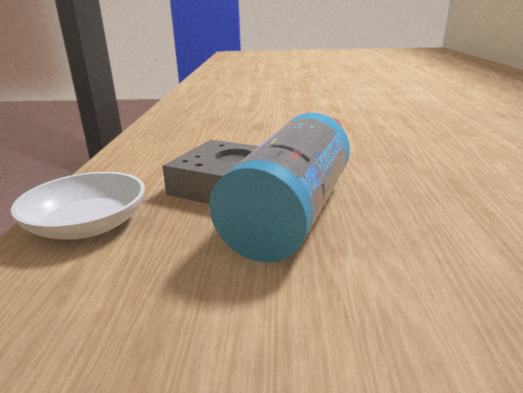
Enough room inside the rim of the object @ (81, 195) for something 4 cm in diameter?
yep
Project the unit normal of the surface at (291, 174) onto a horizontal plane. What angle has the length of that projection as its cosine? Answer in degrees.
around 54 deg
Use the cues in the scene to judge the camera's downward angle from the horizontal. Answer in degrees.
around 26 deg
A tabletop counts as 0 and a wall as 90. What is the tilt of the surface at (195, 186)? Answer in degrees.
around 90 deg
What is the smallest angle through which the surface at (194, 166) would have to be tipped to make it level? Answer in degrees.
around 2 deg
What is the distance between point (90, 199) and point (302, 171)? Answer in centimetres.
around 20 cm
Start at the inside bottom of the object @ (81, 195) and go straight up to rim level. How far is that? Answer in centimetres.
around 2 cm
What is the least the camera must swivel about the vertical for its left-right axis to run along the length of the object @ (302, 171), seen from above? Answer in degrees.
around 68 deg
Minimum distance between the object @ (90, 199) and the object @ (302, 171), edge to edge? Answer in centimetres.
around 7 cm
